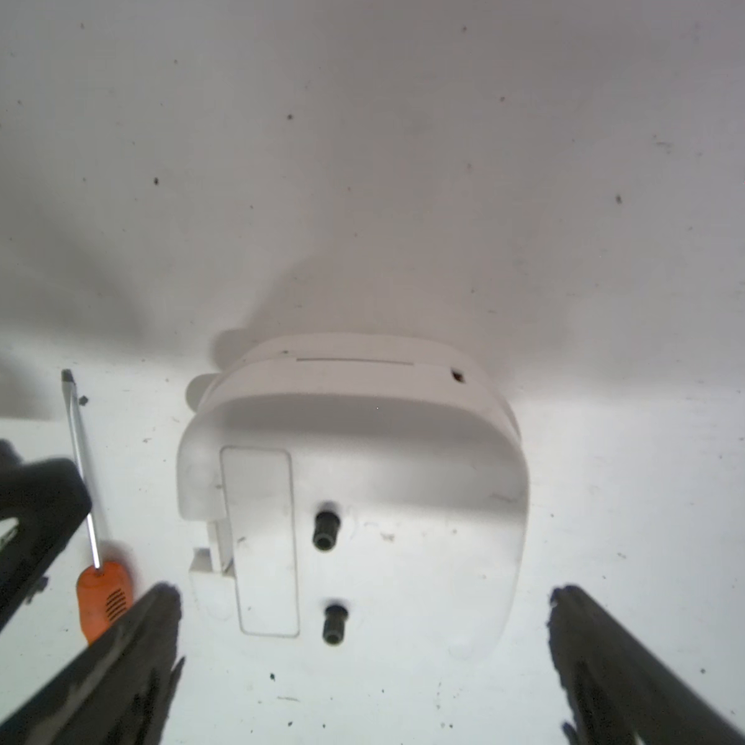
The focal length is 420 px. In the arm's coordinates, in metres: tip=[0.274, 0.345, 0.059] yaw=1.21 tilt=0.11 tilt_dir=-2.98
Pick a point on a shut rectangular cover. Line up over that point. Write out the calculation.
Shut rectangular cover: pixel (261, 541)
Where the gripper would land: (363, 555)
Offset right in the image ~ -0.027 m
Offset up in the image ~ 0.003 m
Image right, in the arm's axes = (cos(yaw), sin(yaw)) = (cos(1.21), sin(1.21)) = (0.353, 0.936)
Image up, in the arm's axes = (-sin(yaw), cos(yaw)) = (-0.936, 0.353)
Move = offset right * image right + offset up * image up = -0.027 * (0.353, 0.936) + 0.003 * (-0.936, 0.353) = (-0.012, -0.024) m
Goal = tip + move = (0.274, 0.345) + (-0.012, -0.024) = (0.262, 0.321) m
Length of the move = sqrt((-0.012)**2 + (-0.024)**2) = 0.027 m
Lined up before the move (within 0.02 m)? 0.027 >= 0.02, so no
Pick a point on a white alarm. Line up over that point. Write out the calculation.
White alarm: pixel (352, 465)
Where the gripper would land: (363, 555)
Offset right in the image ~ -0.002 m
Offset up in the image ~ 0.026 m
Image right, in the arm's axes = (cos(yaw), sin(yaw)) = (cos(1.21), sin(1.21)) = (0.353, 0.936)
Image up, in the arm's axes = (-sin(yaw), cos(yaw)) = (-0.936, 0.353)
Move = offset right * image right + offset up * image up = -0.002 * (0.353, 0.936) + 0.026 * (-0.936, 0.353) = (-0.025, 0.007) m
Goal = tip + move = (0.274, 0.345) + (-0.025, 0.007) = (0.249, 0.352) m
Length of the move = sqrt((-0.025)**2 + 0.007**2) = 0.026 m
Lined up before the move (within 0.02 m)? 0.026 >= 0.02, so no
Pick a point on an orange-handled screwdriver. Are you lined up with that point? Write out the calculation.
Orange-handled screwdriver: pixel (103, 600)
Where the gripper would land: (363, 555)
Offset right in the image ~ -0.099 m
Offset up in the image ~ -0.051 m
Image right, in the arm's axes = (cos(yaw), sin(yaw)) = (cos(1.21), sin(1.21)) = (0.353, 0.936)
Image up, in the arm's axes = (-sin(yaw), cos(yaw)) = (-0.936, 0.353)
Move = offset right * image right + offset up * image up = -0.099 * (0.353, 0.936) + (-0.051) * (-0.936, 0.353) = (0.013, -0.111) m
Goal = tip + move = (0.274, 0.345) + (0.013, -0.111) = (0.287, 0.234) m
Length of the move = sqrt(0.013**2 + (-0.111)**2) = 0.112 m
Lined up (within 0.02 m)? 0.112 >= 0.02, so no
